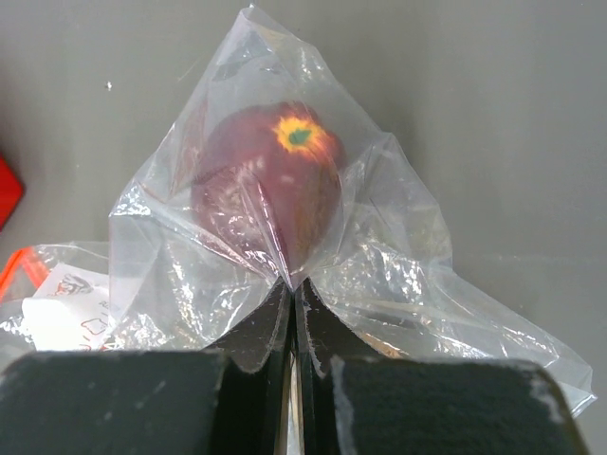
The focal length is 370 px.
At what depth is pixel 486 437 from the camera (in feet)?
0.097

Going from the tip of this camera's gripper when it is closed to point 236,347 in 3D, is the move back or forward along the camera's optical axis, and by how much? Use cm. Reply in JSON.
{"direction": "back", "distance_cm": 7.1}

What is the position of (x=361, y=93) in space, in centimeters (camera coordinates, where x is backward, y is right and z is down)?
(-21.1, 3.3, -7.8)

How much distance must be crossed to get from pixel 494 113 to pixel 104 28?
0.281 meters

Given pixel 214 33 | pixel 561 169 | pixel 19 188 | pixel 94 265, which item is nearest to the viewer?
pixel 561 169

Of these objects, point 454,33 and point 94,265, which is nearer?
point 454,33

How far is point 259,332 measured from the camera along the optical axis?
0.088m

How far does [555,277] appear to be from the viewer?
0.595ft

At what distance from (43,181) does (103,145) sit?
0.077 meters

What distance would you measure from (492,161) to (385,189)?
0.055 metres

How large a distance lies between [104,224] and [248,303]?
15.4cm

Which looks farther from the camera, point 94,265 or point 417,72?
point 94,265

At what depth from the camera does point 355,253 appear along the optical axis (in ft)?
0.666

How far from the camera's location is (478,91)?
0.620 feet

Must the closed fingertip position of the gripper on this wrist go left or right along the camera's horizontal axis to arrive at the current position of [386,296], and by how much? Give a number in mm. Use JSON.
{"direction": "right", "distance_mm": 49}

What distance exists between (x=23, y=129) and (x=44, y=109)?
31 millimetres

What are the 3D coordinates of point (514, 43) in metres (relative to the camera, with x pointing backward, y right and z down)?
(-0.182, 0.104, -0.093)

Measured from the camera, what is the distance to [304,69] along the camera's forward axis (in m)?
0.220

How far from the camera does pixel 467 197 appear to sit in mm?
194

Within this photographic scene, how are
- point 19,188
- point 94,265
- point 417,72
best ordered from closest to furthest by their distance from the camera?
point 417,72, point 94,265, point 19,188

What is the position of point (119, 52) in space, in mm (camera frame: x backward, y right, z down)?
(-276, -138, -134)

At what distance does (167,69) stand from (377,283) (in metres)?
0.205

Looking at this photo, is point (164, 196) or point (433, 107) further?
point (164, 196)

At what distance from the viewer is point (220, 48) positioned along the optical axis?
243 mm

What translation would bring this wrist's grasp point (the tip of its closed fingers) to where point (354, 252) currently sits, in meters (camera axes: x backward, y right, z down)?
(-0.054, 0.031, -0.008)

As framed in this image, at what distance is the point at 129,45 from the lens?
27.1 cm

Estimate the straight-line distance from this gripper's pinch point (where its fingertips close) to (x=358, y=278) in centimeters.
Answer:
6.6
